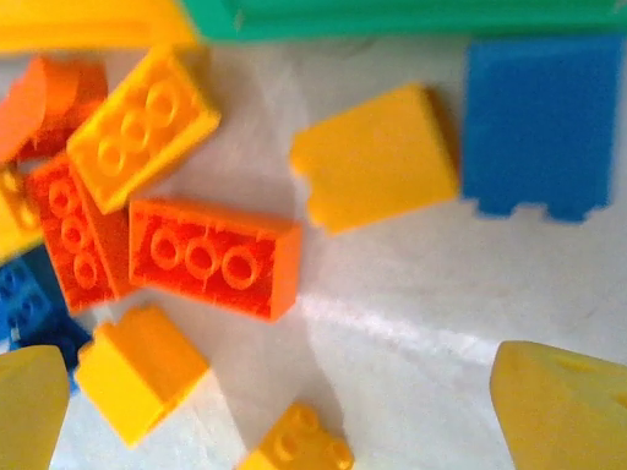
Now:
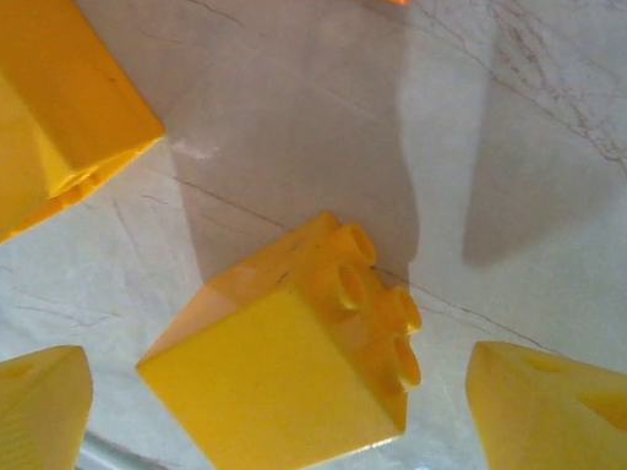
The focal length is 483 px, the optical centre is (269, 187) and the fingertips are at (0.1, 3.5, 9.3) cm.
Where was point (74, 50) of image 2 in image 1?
[162, 338]
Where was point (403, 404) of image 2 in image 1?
out of view
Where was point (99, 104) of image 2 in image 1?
[174, 364]
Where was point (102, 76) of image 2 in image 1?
[176, 347]
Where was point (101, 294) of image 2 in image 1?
[195, 463]
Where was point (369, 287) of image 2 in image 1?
[310, 442]
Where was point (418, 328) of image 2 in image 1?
[345, 463]
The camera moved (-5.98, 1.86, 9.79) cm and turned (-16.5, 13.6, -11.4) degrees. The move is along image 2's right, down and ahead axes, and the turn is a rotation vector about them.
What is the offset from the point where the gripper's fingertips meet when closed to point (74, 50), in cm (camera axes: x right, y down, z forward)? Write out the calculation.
Same point in image 1: (162, 338)
Lens distortion: small
With the camera's turn undone = (162, 338) rotated by (16.5, -13.6, 11.4) degrees = (24, 165)
Disparity in y = 165 − 50 = 115 px
Pixels from centre = 165 − 187 = -22 px
Depth = (focal length × move down − pixels from centre × move ahead) ÷ disparity = (483 × 1.86 − (-22) × 9.79) ÷ 115 = (898.38 − (-215.38)) ÷ 115 = 1113.76 ÷ 115 = 9.7 cm
Right of the camera = (x − centre x) × depth ÷ focal length = (74 − 269) × 9.7 ÷ 483 = -3.9 cm
Down from the camera = (y − centre y) × depth ÷ focal length = (50 − 187) × 9.7 ÷ 483 = -2.8 cm
Offset = (right, down, depth) − fingertips = (-3.9, -2.8, 9.7) − (0.1, 3.5, 9.3) = (-4.0, -6.3, 0.4) cm
Between the fingers? no
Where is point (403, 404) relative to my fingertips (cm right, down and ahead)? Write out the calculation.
Same point in image 1: out of view, so can't triangulate
Depth ≈ 7.9 cm
Right of the camera = (x − centre x) × depth ÷ focal length = (403 − 269) × 7.9 ÷ 483 = 2.2 cm
Down from the camera = (y − centre y) × depth ÷ focal length = (404 − 187) × 7.9 ÷ 483 = 3.5 cm
Offset = (right, down, depth) − fingertips = (2.2, 3.5, 7.9) − (0.1, 3.5, 9.3) = (2.1, 0.0, -1.4) cm
Between the fingers? maybe
